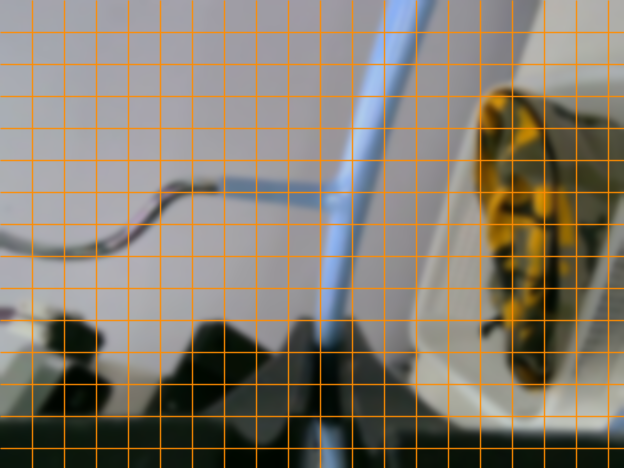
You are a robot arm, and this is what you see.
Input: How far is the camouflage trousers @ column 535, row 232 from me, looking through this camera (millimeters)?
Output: approximately 345 mm
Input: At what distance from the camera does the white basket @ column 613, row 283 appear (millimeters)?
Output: approximately 391 mm
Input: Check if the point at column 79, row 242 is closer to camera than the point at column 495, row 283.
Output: no
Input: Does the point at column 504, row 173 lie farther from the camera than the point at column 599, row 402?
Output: no
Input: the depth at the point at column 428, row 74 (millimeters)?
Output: approximately 747 mm
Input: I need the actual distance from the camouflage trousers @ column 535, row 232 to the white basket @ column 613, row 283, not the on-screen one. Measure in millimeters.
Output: approximately 114 mm
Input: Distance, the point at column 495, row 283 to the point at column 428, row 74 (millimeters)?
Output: approximately 364 mm
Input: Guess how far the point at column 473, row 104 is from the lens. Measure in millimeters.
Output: approximately 776 mm
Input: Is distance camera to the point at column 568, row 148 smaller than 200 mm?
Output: no
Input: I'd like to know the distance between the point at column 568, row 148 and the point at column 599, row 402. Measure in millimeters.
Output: approximately 270 mm
